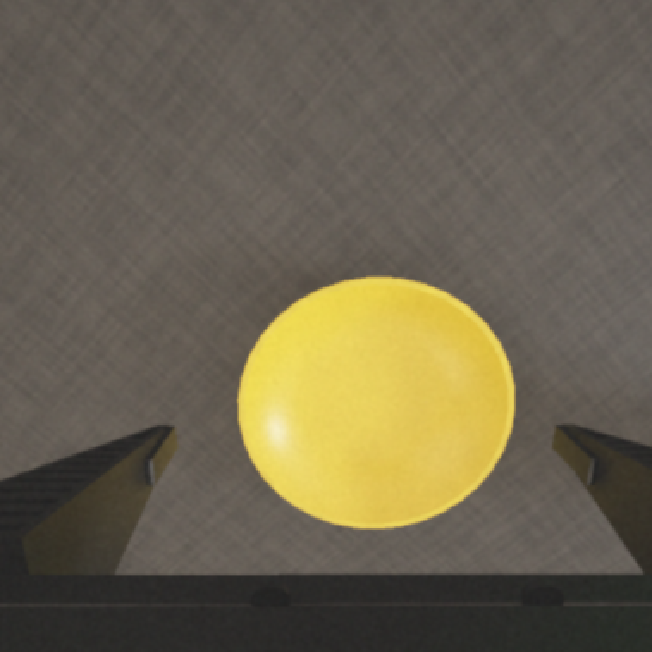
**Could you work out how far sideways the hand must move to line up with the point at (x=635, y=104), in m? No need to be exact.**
0.13 m to the right.

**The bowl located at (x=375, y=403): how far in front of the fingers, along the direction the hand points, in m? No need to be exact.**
0.13 m.

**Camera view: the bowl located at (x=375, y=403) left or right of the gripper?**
Right.

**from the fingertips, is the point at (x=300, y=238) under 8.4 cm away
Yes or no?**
No.

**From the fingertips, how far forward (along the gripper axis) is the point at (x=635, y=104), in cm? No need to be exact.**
13 cm.

